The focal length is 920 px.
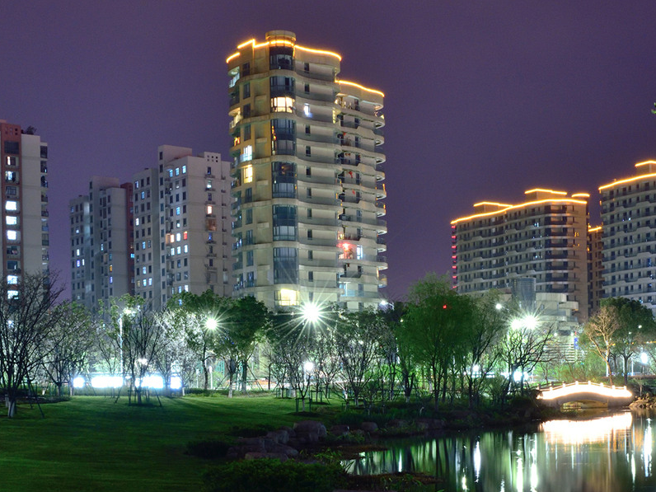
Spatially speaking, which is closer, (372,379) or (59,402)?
(59,402)

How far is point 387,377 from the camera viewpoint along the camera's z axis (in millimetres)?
68406

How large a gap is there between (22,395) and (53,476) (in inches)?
1006

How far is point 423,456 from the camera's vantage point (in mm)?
37328

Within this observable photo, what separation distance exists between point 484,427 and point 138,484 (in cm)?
3179

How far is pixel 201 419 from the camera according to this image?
140 feet

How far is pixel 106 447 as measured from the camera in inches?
1228

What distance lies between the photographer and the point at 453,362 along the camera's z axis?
190ft

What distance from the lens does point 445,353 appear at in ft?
186

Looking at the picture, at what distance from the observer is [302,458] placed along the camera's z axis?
32.5 m

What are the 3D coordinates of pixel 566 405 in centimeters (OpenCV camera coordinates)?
(1691, 1134, 6307)

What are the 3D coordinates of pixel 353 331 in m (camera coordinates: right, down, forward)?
(1.97, 6.31, 67.58)

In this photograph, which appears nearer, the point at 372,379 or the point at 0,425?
the point at 0,425

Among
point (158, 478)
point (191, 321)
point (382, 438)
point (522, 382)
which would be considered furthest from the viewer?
point (191, 321)

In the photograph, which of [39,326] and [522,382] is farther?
[522,382]

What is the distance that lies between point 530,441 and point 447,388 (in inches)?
700

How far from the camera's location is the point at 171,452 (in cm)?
3158

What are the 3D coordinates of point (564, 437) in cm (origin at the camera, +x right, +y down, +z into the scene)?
(1178, 961, 4435)

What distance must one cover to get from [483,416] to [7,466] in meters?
33.9

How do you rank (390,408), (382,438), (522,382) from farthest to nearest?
(522,382) > (390,408) > (382,438)

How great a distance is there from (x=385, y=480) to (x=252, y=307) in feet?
188

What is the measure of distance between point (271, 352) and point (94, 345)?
13887 mm

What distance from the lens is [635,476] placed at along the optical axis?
1139 inches
